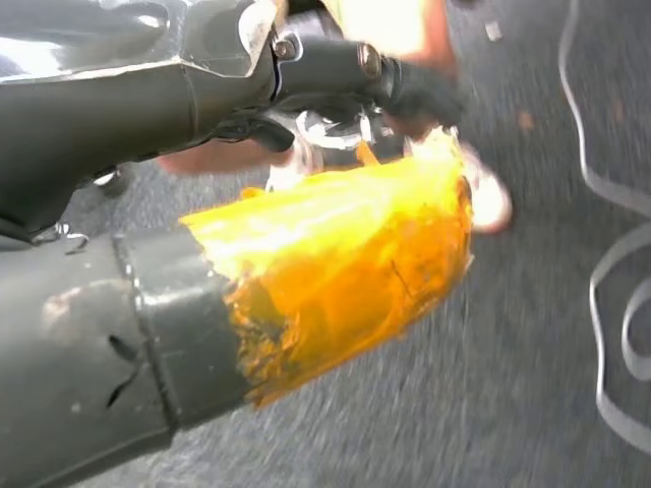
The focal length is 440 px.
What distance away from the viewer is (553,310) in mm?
585

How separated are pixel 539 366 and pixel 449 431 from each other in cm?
14.7

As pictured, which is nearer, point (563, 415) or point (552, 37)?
point (563, 415)

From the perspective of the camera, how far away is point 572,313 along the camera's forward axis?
0.577 metres

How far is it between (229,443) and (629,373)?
1.792 feet

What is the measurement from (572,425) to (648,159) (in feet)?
1.269

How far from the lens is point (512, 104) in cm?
69.5

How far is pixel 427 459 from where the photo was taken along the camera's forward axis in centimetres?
56.2

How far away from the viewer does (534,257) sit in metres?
0.615

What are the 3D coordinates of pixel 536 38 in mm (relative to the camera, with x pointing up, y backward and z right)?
(351, -725, 359)

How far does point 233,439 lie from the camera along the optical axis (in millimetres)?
643

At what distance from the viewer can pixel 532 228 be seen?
2.052 ft

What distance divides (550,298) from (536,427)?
0.559ft

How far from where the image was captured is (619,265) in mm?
575

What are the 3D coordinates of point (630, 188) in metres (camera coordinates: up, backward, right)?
(0.079, -0.601, 0.432)

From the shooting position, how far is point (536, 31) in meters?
0.731

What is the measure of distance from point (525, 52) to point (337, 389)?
62.9 cm

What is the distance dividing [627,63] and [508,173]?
0.847ft

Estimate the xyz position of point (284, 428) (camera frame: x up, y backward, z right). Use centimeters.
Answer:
(-26.4, -63.0, -5.8)

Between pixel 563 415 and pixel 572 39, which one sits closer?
pixel 563 415
